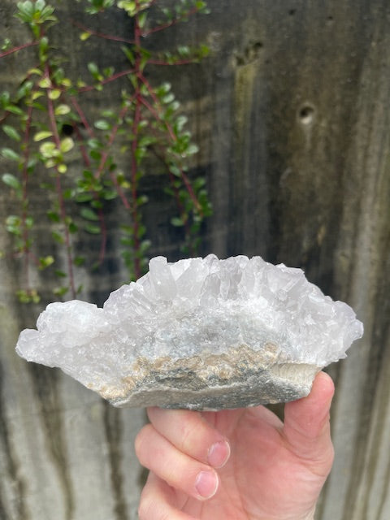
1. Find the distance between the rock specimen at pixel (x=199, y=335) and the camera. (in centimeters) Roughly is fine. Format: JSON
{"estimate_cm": 34}
